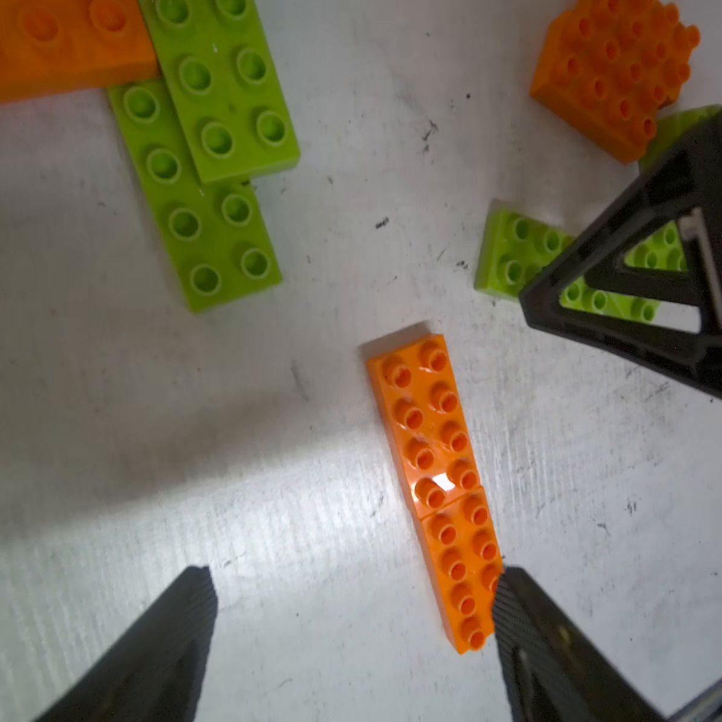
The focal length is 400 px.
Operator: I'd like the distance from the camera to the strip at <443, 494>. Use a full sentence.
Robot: The strip at <443, 494> sits 159 millimetres from the camera.
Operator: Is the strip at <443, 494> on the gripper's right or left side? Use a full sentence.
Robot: Horizontally, the strip at <443, 494> is offset from the gripper to the right.
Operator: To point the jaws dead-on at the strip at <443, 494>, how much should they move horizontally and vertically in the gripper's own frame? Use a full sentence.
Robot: Aligning the claw with the strip at <443, 494> in the tool frame takes 35 millimetres right and 28 millimetres down.
